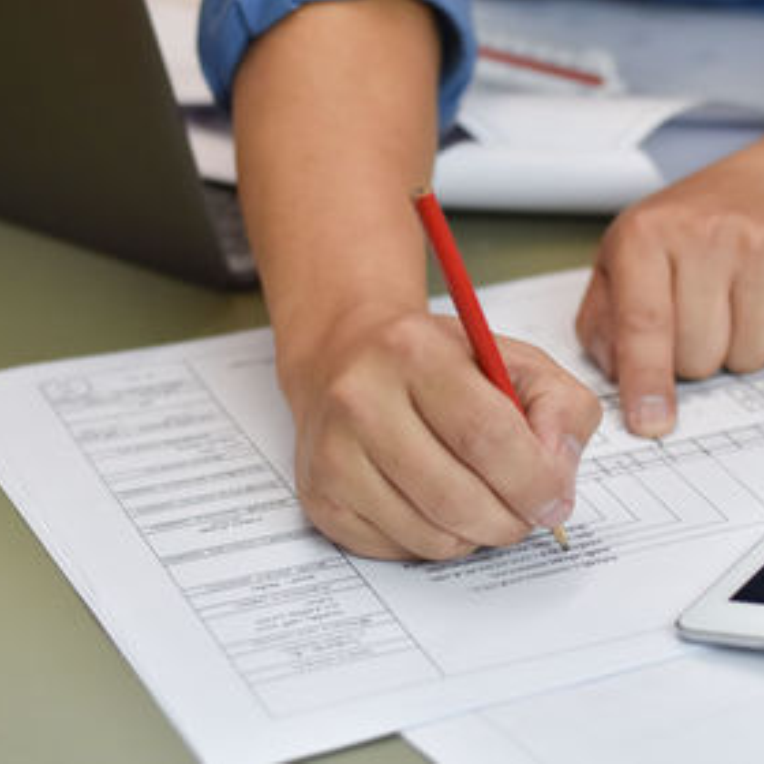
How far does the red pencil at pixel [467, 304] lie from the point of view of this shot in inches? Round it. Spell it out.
thirty-one inches
